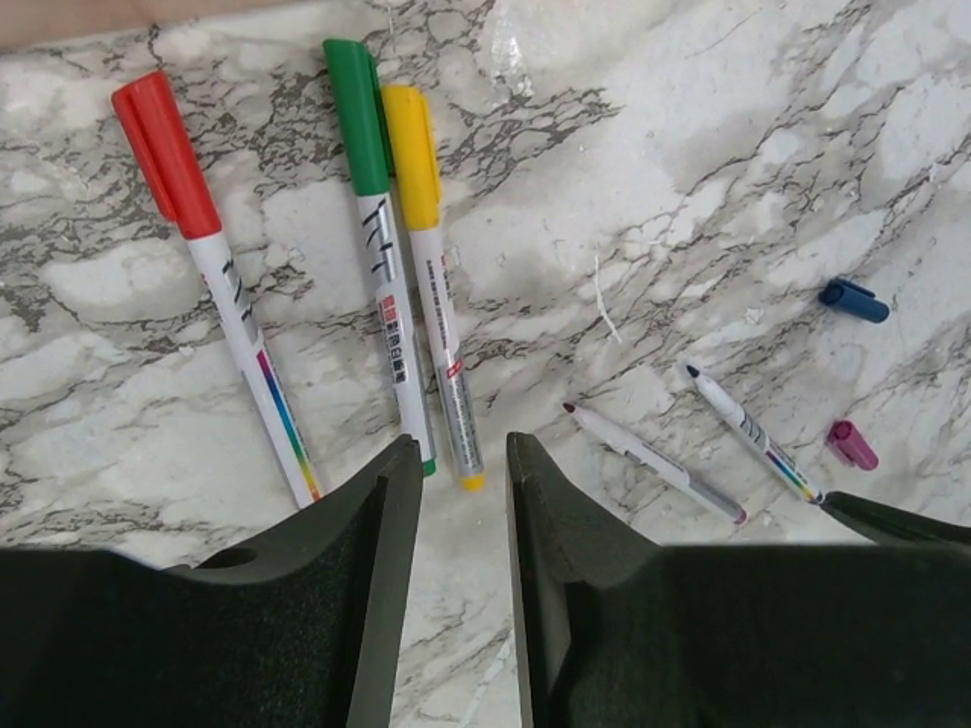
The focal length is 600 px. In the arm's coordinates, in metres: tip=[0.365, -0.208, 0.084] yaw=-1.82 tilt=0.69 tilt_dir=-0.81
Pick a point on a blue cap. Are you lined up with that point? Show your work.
Blue cap: at (847, 296)
Spot straight below the gripper: (400, 381)
Gap right in the image: about 0.213 m
Gap up in the image: about 0.013 m
Image right, in the arm's axes = (cos(yaw), sin(yaw)) = (cos(-1.82), sin(-1.82)) = (-0.247, -0.969)
Image up, in the arm's axes = (-sin(yaw), cos(yaw)) = (0.969, -0.247)
Move = gap right * image right + gap up * image up = 0.213 * (-0.247, -0.969) + 0.013 * (0.969, -0.247) = (-0.040, -0.210) m
New position = tip + move = (0.365, -0.208) + (-0.040, -0.210) = (0.325, -0.418) m
Length of the move = sqrt((-0.040)^2 + (-0.210)^2) = 0.214 m
Lined up (within 0.02 m)? 0.214 >= 0.02, so no
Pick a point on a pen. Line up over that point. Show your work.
Pen: at (349, 59)
Spot straight below the gripper: (400, 381)
Gap right in the image: about -0.011 m
Gap up in the image: about 0.095 m
Image right, in the arm's axes = (cos(yaw), sin(yaw)) = (cos(-1.82), sin(-1.82)) = (-0.247, -0.969)
Image up, in the arm's axes = (-sin(yaw), cos(yaw)) = (0.969, -0.247)
Move = gap right * image right + gap up * image up = -0.011 * (-0.247, -0.969) + 0.095 * (0.969, -0.247) = (0.095, -0.013) m
New position = tip + move = (0.365, -0.208) + (0.095, -0.013) = (0.460, -0.221) m
Length of the move = sqrt(0.095^2 + (-0.013)^2) = 0.096 m
Lined up to begin with (within 0.02 m)? 0.096 >= 0.02, so no
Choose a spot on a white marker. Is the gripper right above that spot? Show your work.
White marker: at (625, 443)
Spot straight below the gripper: (400, 381)
Gap right in the image: about 0.095 m
Gap up in the image: about -0.040 m
Image right, in the arm's axes = (cos(yaw), sin(yaw)) = (cos(-1.82), sin(-1.82)) = (-0.247, -0.969)
Image up, in the arm's axes = (-sin(yaw), cos(yaw)) = (0.969, -0.247)
Move = gap right * image right + gap up * image up = 0.095 * (-0.247, -0.969) + (-0.040) * (0.969, -0.247) = (-0.062, -0.082) m
New position = tip + move = (0.365, -0.208) + (-0.062, -0.082) = (0.303, -0.290) m
Length of the move = sqrt((-0.062)^2 + (-0.082)^2) = 0.103 m
Lined up (within 0.02 m)? 0.103 >= 0.02, so no
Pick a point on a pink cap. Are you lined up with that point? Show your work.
Pink cap: at (844, 439)
Spot straight below the gripper: (400, 381)
Gap right in the image: about 0.236 m
Gap up in the image: about -0.065 m
Image right, in the arm's axes = (cos(yaw), sin(yaw)) = (cos(-1.82), sin(-1.82)) = (-0.247, -0.969)
Image up, in the arm's axes = (-sin(yaw), cos(yaw)) = (0.969, -0.247)
Move = gap right * image right + gap up * image up = 0.236 * (-0.247, -0.969) + (-0.065) * (0.969, -0.247) = (-0.121, -0.213) m
New position = tip + move = (0.365, -0.208) + (-0.121, -0.213) = (0.244, -0.421) m
Length of the move = sqrt((-0.121)^2 + (-0.213)^2) = 0.245 m
Lined up (within 0.02 m)? 0.245 >= 0.02, so no
